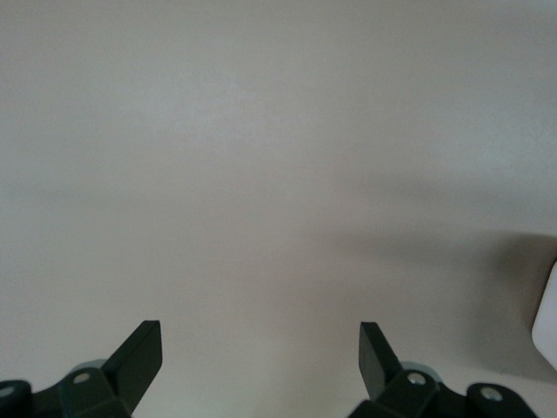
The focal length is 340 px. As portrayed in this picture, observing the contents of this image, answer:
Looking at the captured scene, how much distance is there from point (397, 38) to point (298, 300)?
0.465 metres

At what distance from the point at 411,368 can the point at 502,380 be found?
65.8 cm

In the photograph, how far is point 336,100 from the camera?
54.5cm

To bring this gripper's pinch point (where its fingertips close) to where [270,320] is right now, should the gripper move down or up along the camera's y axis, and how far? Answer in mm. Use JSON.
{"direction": "down", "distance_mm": 140}

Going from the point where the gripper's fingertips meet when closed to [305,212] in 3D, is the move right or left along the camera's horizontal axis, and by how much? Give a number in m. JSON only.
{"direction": "right", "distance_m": 0.051}

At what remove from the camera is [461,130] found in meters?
0.532

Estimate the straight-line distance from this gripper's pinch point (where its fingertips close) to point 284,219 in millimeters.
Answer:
431

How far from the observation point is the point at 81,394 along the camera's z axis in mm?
99

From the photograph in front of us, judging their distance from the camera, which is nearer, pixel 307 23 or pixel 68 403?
pixel 68 403

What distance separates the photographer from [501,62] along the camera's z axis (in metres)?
0.507

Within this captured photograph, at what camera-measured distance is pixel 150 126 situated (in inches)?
23.13

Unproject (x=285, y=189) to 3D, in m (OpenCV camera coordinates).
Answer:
(0.008, -0.040, 0.582)

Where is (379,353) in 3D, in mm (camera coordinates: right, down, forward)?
(35, 51, 121)

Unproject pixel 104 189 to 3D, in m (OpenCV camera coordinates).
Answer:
(-0.328, -0.043, 0.620)

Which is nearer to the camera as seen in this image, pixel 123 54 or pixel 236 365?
pixel 123 54

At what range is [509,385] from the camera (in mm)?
601

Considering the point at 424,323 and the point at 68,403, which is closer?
the point at 68,403

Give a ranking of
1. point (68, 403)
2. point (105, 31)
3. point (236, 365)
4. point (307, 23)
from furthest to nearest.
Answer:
point (236, 365) → point (105, 31) → point (307, 23) → point (68, 403)

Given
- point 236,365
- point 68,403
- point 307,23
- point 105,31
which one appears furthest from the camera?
point 236,365

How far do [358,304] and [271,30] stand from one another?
48.5 cm

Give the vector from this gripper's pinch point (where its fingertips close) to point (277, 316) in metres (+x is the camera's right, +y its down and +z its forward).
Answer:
(0.003, 0.131, 0.464)

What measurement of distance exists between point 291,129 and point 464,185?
0.974 feet

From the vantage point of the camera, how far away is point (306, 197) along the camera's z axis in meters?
0.580

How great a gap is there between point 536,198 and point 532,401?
0.368 meters

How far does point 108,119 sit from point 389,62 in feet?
1.595

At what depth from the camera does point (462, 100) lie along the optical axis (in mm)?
523

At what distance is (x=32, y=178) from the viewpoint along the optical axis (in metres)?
0.632
